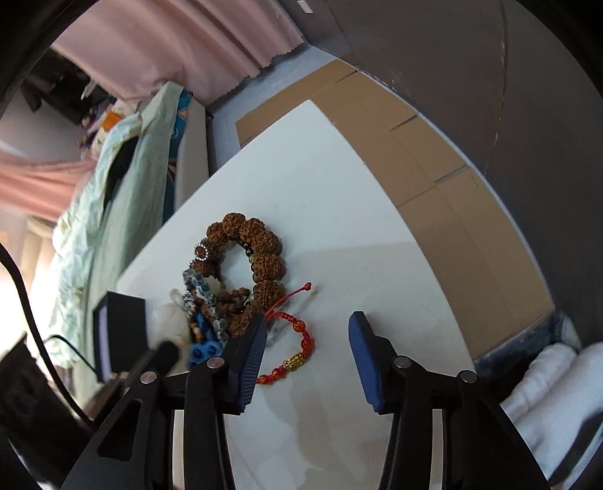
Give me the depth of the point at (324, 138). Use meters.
0.165
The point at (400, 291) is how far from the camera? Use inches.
4.5
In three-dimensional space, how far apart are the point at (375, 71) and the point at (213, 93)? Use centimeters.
104.3
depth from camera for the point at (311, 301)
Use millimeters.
140
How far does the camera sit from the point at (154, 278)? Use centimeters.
24.8
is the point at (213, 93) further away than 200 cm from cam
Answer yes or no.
No
